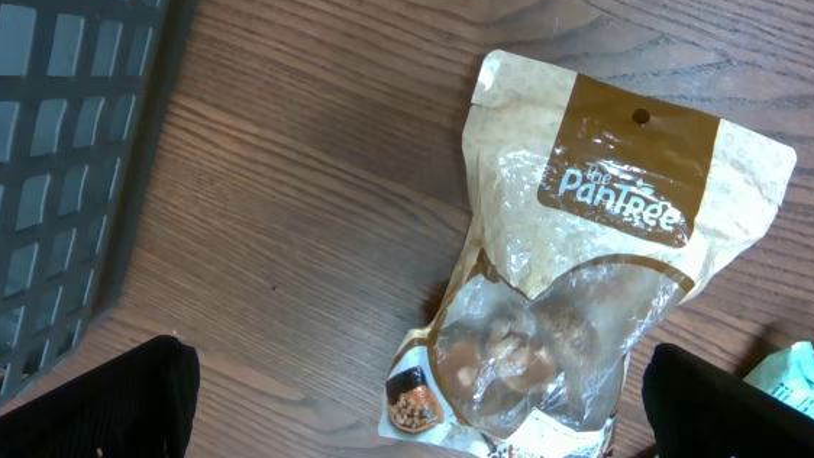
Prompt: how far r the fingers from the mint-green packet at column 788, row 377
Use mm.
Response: 228 mm

